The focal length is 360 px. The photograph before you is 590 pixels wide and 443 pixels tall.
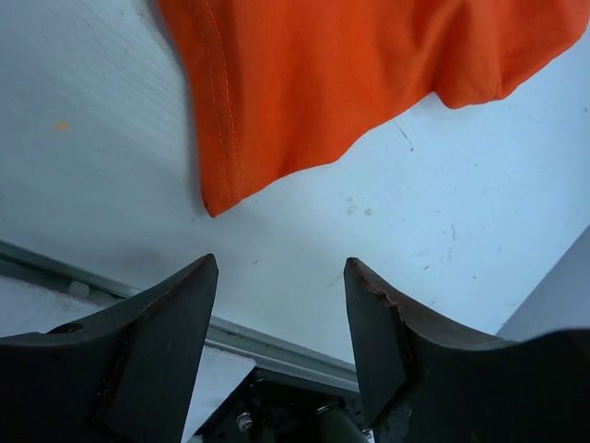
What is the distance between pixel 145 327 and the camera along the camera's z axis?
0.080 meters

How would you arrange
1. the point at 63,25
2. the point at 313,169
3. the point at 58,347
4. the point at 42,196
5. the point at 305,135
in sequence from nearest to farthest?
the point at 58,347 → the point at 63,25 → the point at 42,196 → the point at 305,135 → the point at 313,169

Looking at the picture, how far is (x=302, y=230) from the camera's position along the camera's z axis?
21.7 cm

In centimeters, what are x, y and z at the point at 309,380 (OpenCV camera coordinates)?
(1.1, 12.5, 29.2)

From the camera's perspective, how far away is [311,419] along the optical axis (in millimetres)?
291

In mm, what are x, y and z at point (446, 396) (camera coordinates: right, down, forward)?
(24, 27, 57)

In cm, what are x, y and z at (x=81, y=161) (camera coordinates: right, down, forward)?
(-8.6, -2.6, 14.4)

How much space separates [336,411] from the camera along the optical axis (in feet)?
0.981

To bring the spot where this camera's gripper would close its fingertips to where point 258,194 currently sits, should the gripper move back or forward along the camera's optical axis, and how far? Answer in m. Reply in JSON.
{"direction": "forward", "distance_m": 0.041}

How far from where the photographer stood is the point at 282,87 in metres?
0.162

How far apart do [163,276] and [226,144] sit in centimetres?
7.9

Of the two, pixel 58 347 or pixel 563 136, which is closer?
pixel 58 347

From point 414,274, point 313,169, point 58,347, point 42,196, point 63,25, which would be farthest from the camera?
point 414,274

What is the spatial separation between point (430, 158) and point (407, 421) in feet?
0.662

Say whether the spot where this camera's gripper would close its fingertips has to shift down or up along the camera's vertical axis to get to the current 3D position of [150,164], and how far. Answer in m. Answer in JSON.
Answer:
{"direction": "up", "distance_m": 0.044}

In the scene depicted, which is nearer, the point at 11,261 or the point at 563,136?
the point at 11,261

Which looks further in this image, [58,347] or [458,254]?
[458,254]

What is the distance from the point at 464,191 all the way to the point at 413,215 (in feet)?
0.171

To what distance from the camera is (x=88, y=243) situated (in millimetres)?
160

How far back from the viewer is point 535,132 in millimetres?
289

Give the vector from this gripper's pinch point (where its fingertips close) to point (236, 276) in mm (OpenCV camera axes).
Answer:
(-28, 12, 60)

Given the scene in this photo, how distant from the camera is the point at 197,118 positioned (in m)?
0.151

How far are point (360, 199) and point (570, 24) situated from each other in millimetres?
142

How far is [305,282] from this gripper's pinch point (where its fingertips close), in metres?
0.093

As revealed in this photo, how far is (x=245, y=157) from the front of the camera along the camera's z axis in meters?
0.159

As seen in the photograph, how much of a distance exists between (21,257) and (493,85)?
0.239 meters

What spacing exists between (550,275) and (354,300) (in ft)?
1.594
